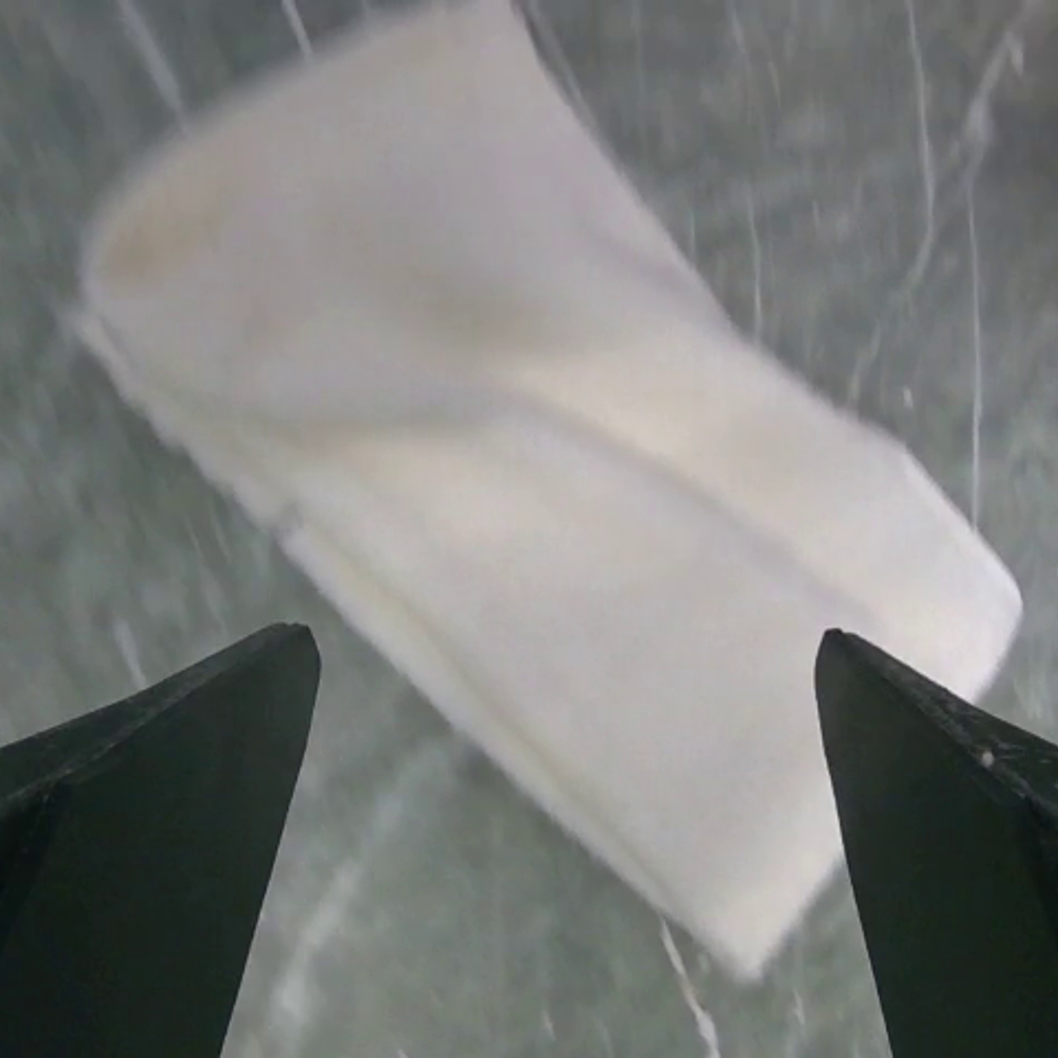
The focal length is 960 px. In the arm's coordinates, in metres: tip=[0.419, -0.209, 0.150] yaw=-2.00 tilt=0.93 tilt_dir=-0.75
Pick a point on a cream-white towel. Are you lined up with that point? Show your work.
Cream-white towel: at (406, 320)
Spot straight below the gripper: (397, 582)
Error right in the picture ≈ 0.002 m
Error up in the picture ≈ 0.077 m
Picture right, in the arm's axes = (cos(yaw), sin(yaw)) = (cos(-2.00), sin(-2.00)) = (-0.416, -0.909)
Picture up, in the arm's axes = (-sin(yaw), cos(yaw)) = (0.909, -0.416)
Move = error right × picture right + error up × picture up = 0.002 × (-0.416, -0.909) + 0.077 × (0.909, -0.416) = (0.069, -0.034) m
Target = tip + move = (0.419, -0.209) + (0.069, -0.034) = (0.488, -0.243) m
Distance to move = √(0.069² + (-0.034)²) = 0.077 m
Lined up (within 0.02 m)? 0.077 ≥ 0.02, so no
